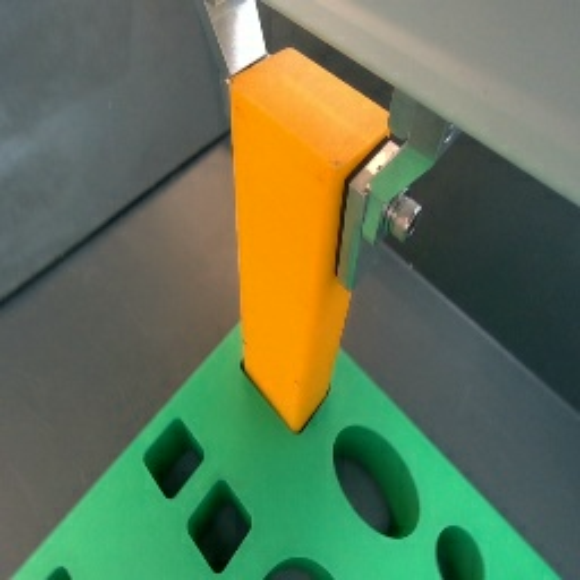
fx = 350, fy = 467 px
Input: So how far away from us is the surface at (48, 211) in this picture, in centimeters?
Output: 30.8
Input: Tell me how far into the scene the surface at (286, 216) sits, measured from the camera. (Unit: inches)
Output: 4.9
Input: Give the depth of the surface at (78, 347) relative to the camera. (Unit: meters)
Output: 0.279
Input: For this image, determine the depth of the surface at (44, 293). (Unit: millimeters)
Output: 299
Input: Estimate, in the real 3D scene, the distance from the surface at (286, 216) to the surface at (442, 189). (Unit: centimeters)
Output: 22.3
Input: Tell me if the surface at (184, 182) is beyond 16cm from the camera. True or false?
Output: true
